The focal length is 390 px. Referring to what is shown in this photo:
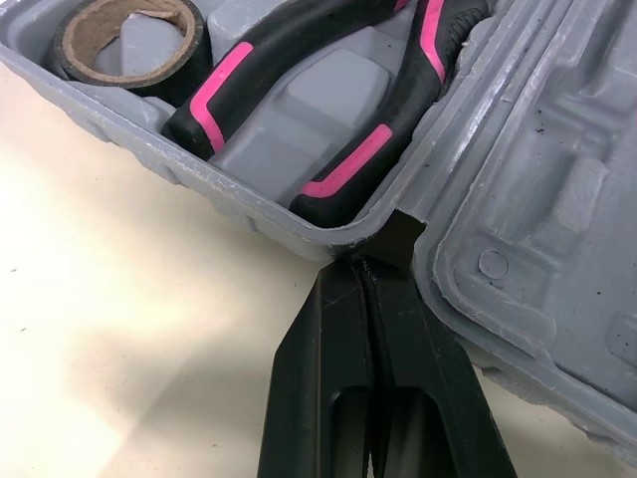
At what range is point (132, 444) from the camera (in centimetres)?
8.3

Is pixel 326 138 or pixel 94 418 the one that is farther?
pixel 326 138

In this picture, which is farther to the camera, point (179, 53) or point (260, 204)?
point (179, 53)

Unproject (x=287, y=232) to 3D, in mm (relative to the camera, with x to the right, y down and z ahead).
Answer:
(-7, -1, 87)

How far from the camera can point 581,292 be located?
93mm

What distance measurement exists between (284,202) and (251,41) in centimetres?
4.9

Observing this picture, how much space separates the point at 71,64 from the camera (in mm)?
107

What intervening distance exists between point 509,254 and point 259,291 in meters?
0.06

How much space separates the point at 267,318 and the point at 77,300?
0.155ft

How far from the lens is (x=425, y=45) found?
110 mm

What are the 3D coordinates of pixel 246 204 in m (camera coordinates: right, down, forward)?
(-0.017, -0.007, 0.088)

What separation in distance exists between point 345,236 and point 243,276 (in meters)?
0.03

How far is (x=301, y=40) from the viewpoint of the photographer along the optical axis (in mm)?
115

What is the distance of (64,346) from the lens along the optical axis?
0.09 meters

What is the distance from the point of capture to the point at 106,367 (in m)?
0.09

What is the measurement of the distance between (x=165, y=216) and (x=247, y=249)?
0.02 metres

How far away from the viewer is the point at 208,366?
0.296ft

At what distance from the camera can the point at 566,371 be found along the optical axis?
3.38 inches

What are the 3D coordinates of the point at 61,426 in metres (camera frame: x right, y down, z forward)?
(-0.057, 0.041, 0.084)

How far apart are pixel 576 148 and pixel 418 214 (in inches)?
2.26
